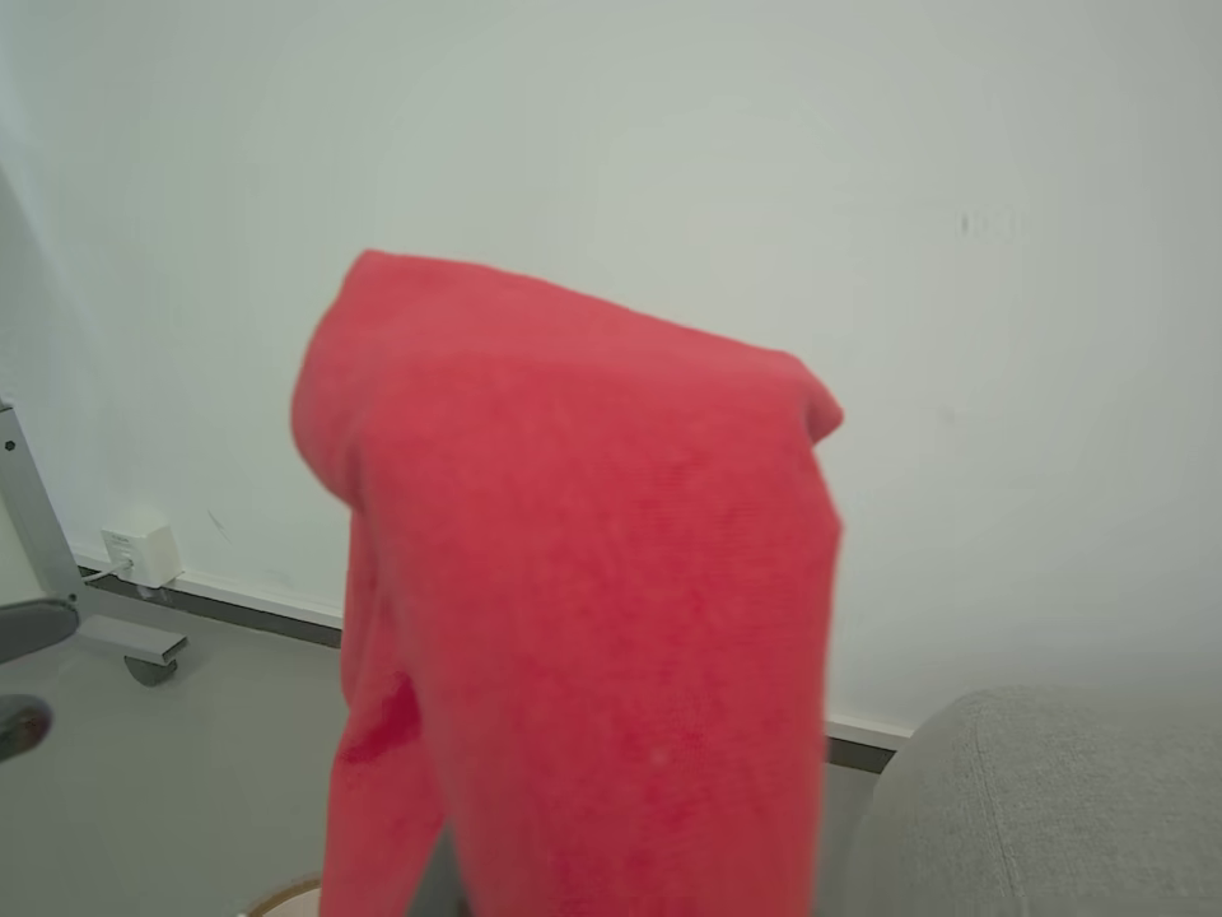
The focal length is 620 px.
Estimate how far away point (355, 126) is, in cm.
59.0
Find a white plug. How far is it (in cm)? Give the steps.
Pixel: (140, 548)
Edge pixels: (109, 559), (178, 557)
Size in the image = √((178 - 109)² + (559 - 557)²) = 69 px
Physical size ≈ 9.8 cm
Depth = focal length × physical size / size in the image = 620 × 9.8 / 69 = 88.1 cm
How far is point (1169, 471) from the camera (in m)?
0.51
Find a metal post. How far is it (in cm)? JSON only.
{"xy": [26, 510], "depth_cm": 75.9}
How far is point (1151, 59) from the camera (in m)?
0.41
